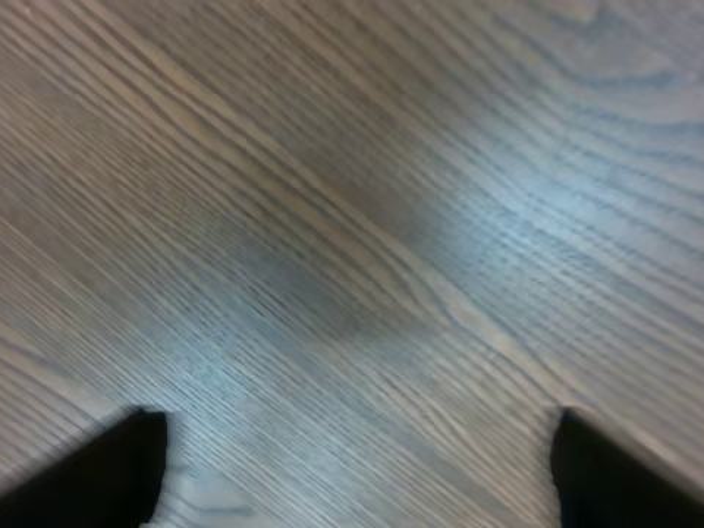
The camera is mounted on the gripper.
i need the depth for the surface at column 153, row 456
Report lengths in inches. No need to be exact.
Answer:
3 in.
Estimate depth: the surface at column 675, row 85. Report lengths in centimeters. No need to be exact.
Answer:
19 cm.
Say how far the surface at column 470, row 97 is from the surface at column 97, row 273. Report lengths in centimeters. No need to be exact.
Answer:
19 cm.
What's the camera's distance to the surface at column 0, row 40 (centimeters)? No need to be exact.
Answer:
21 cm.
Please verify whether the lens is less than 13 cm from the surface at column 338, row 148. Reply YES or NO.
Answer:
NO.
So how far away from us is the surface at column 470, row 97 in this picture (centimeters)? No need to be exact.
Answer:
20 cm.
